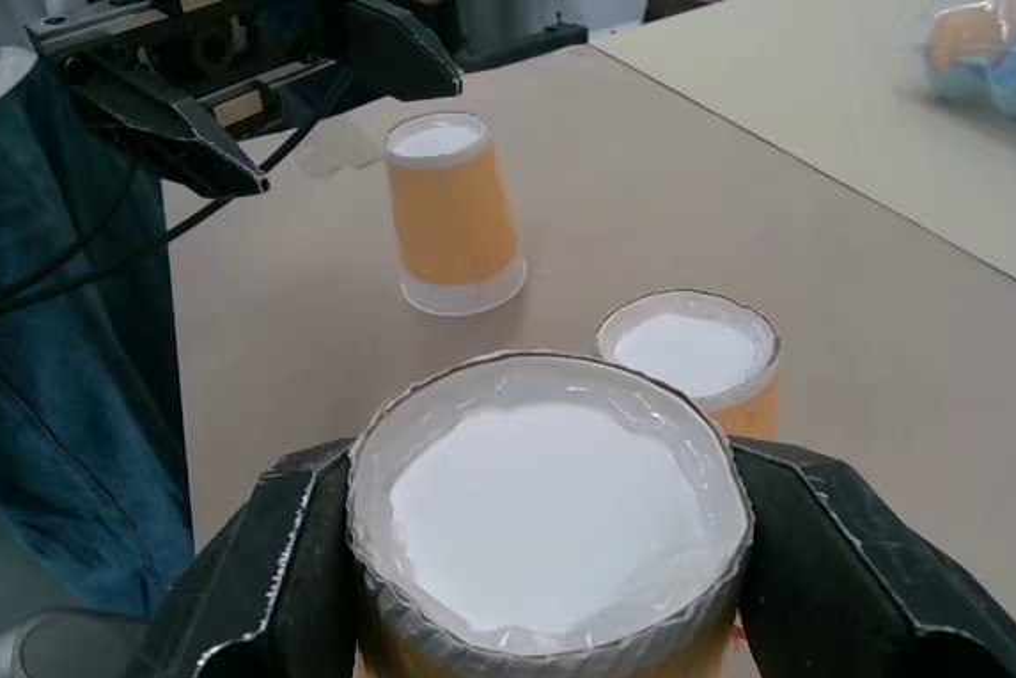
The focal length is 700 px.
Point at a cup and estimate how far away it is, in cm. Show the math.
Location: (456, 235)
Edges: (443, 112), (468, 313)
Span in the image = √((468 − 443)² + (313 − 112)²) = 203 px
Actual span ≈ 10.1 cm
Distance from the camera = focal length × actual span ÷ span in the image = 700 × 10.1 ÷ 203 = 34.8 cm
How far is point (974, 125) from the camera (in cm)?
45.0
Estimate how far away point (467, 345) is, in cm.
35.5
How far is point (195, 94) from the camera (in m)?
0.215
